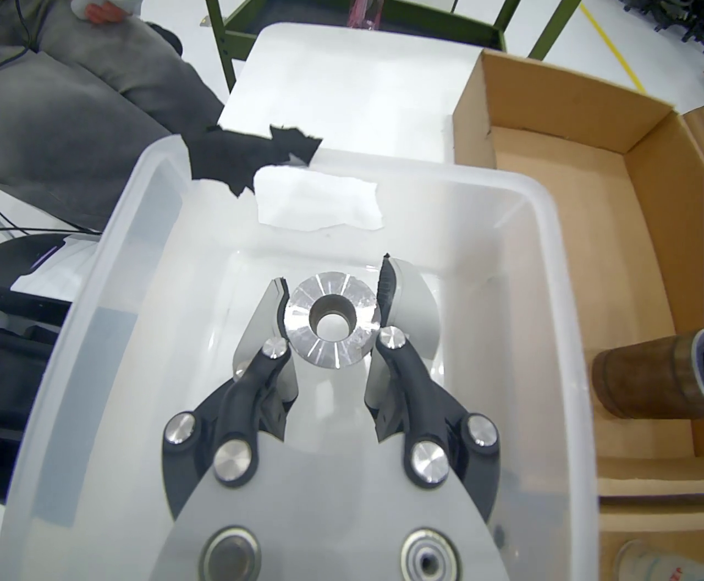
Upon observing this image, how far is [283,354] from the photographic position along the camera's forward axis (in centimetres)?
8.8

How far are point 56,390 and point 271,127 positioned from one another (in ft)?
0.43

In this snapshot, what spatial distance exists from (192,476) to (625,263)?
341 mm

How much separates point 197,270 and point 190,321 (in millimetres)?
39

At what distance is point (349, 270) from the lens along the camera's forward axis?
212 mm

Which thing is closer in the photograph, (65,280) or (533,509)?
(533,509)

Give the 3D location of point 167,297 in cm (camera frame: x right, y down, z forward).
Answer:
(-10.6, 1.0, 15.6)

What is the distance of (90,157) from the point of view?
36.0 centimetres

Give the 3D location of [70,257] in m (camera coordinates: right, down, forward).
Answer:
(-0.505, -0.043, 0.459)

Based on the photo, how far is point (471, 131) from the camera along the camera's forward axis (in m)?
0.22

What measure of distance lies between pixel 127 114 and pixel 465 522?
554 millimetres

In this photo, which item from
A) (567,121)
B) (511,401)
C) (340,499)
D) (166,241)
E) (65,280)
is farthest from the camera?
(65,280)

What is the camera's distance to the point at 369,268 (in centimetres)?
21.3

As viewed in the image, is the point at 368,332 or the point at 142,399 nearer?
the point at 368,332

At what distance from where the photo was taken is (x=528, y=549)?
0.09m

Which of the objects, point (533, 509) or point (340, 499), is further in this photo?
point (533, 509)

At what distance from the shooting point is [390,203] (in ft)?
0.48

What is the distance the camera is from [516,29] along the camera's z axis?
62.42 inches

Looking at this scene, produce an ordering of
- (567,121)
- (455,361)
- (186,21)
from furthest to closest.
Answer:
(186,21) > (567,121) > (455,361)

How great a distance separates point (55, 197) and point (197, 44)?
4.818 feet

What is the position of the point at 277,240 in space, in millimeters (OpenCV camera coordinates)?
(-51, -31, 201)

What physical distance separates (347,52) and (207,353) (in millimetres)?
380

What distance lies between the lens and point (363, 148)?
26.2 cm
